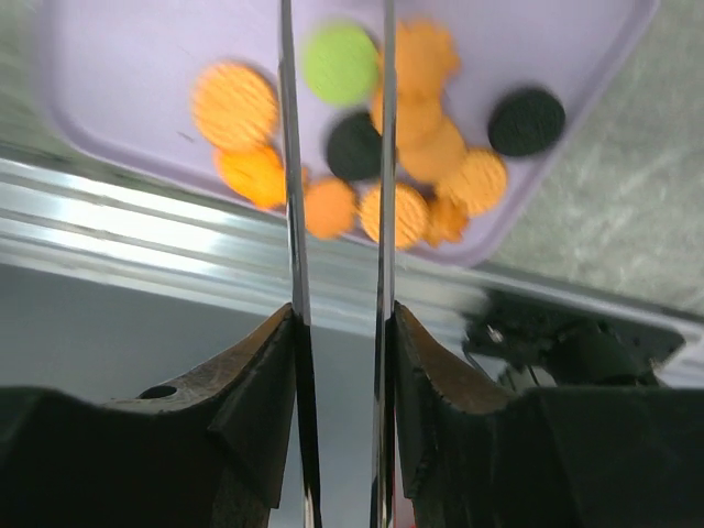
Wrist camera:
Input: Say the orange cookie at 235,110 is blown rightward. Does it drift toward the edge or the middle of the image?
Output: The middle
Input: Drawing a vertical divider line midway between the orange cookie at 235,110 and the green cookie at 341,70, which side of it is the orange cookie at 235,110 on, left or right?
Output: Left
